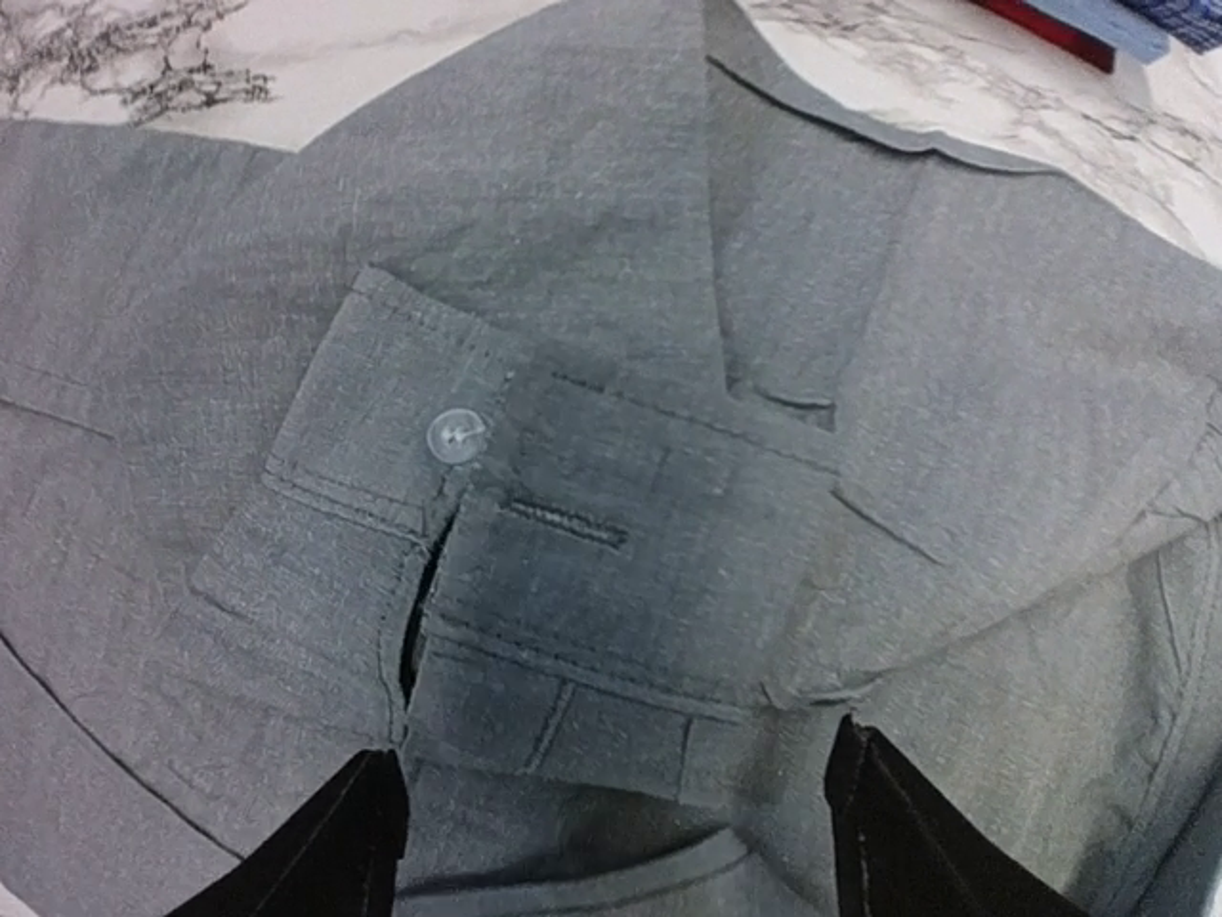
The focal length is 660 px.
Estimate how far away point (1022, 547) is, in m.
0.129
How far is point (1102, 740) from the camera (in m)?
0.135
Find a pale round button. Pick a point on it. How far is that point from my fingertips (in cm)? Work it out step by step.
Where the fingertips would meet: at (602, 786), depth ≈ 9.4 cm
Pale round button: at (461, 430), depth ≈ 13.4 cm
Ahead = object depth - fingertip depth = 13.4 - 9.4 = 4.0 cm
Right of the fingertips ≈ -2.9 cm
Down from the fingertips ≈ -5.6 cm
Total distance = √(ahead² + right² + down²) = √(4.0² + (-2.9)² + (-5.6)²) = 7.5 cm
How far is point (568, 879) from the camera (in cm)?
13.0
